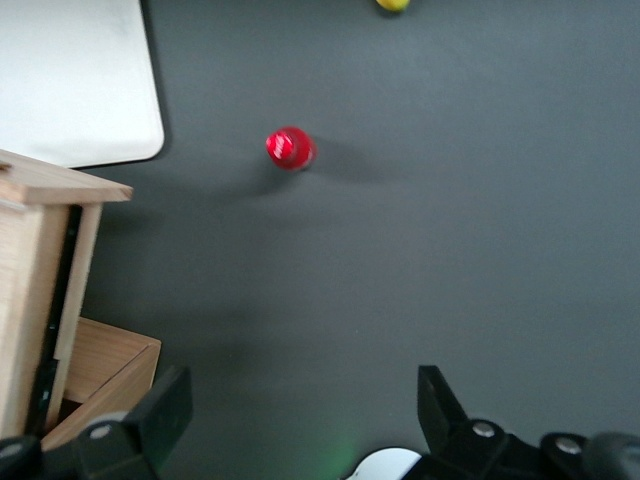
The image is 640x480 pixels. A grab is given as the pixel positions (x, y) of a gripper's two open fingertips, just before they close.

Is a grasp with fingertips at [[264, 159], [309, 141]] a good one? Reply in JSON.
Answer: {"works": true}

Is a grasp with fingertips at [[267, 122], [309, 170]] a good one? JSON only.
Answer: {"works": true}

